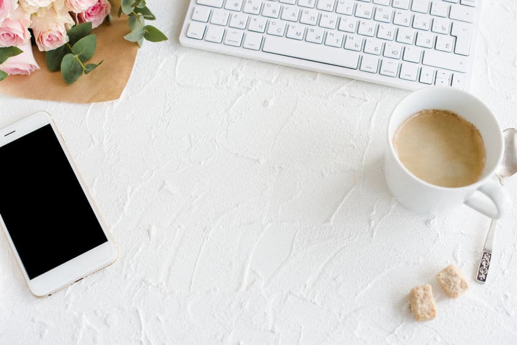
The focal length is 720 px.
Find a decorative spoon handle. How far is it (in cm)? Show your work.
Pixel: (486, 254)
Edge pixels: (480, 282), (494, 220)
Apparent span = sqrt((494 - 480)^2 + (282 - 220)^2) = 64 px
True span: about 5.4 cm
Distance = focal length * true span / apparent span = 720 * 5.4 / 64 = 60.8 cm
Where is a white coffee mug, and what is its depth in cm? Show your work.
Pixel: (438, 195)
Edge pixels: (423, 88), (489, 217)
Apparent span = sqrt((489 - 423)^2 + (217 - 88)^2) = 145 px
True span: about 11.8 cm
Distance = focal length * true span / apparent span = 720 * 11.8 / 145 = 58.6 cm
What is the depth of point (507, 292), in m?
0.610
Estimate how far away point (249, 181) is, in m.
0.650
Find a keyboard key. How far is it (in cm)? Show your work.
Pixel: (310, 52)
Edge pixels: (264, 43), (358, 61)
Apparent span = sqrt((358 - 264)^2 + (61 - 43)^2) = 96 px
True span: about 8.8 cm
Distance = focal length * true span / apparent span = 720 * 8.8 / 96 = 66.0 cm
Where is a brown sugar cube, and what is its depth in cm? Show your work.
Pixel: (422, 303)
Edge pixels: (420, 286), (425, 320)
Apparent span = sqrt((425 - 420)^2 + (320 - 286)^2) = 34 px
True span: about 2.9 cm
Distance = focal length * true span / apparent span = 720 * 2.9 / 34 = 61.4 cm
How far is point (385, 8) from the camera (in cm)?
67.0
